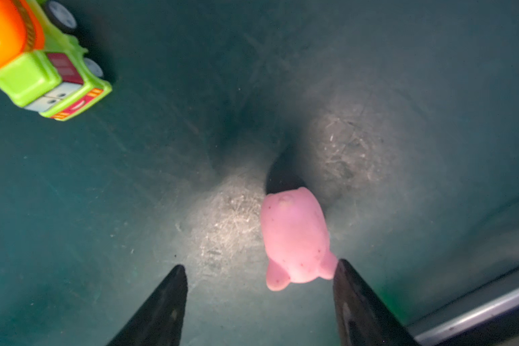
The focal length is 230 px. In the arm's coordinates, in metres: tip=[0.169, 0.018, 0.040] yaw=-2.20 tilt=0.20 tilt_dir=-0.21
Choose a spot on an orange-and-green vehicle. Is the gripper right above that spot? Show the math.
Orange-and-green vehicle: pixel (2, 28)
Going straight down, the gripper lands at: (256, 225)
Gap right in the picture ≈ -0.082 m
Gap up in the picture ≈ 0.089 m
Picture right, in the arm's axes = (cos(yaw), sin(yaw)) = (cos(-2.20), sin(-2.20)) = (-0.589, -0.808)
Picture up, in the arm's axes = (-sin(yaw), cos(yaw)) = (0.808, -0.589)
Move = gap right × picture right + gap up × picture up = -0.082 × (-0.589, -0.808) + 0.089 × (0.808, -0.589) = (0.120, 0.014) m
New position = tip + move = (0.169, 0.018) + (0.120, 0.014) = (0.289, 0.032) m
Length of the move = √(0.120² + 0.014²) = 0.121 m
Lined up (within 0.02 m)? 0.121 ≥ 0.02, so no
